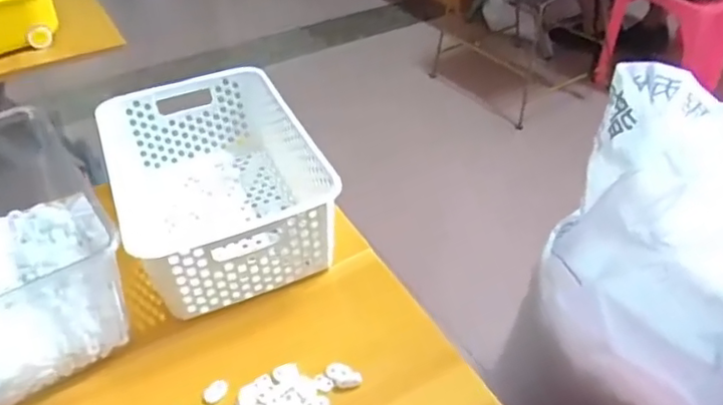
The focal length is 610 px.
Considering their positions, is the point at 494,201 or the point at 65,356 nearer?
the point at 65,356

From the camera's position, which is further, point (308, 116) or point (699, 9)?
point (308, 116)

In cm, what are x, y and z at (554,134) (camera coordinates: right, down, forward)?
(53.8, -18.9, 169.0)

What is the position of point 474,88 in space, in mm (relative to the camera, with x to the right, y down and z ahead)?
(339, -343, 1828)

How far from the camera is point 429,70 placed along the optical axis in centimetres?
193.3

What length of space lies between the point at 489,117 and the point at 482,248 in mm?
439

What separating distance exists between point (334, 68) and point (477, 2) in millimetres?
579

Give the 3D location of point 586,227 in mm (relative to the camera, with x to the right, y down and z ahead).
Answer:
(251, 27, 676)

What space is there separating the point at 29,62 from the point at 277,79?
1.230 m

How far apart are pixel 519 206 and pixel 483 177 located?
0.159 metres

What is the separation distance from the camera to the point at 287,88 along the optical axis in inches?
90.72

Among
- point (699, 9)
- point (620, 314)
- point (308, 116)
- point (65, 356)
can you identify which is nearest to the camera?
point (65, 356)

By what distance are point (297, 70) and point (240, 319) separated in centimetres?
174.5

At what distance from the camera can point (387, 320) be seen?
2.000ft

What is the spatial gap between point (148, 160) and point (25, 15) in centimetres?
52.1

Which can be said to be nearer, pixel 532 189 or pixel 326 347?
pixel 326 347

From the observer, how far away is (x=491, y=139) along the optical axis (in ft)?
6.055

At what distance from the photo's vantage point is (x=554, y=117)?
1680mm

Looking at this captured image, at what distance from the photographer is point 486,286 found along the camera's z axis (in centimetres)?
201.8

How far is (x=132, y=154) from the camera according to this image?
78.3cm

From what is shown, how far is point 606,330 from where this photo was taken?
710 millimetres

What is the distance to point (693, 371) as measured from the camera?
62.1 centimetres

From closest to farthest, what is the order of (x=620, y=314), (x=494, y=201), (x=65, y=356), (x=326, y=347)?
(x=65, y=356) < (x=326, y=347) < (x=620, y=314) < (x=494, y=201)
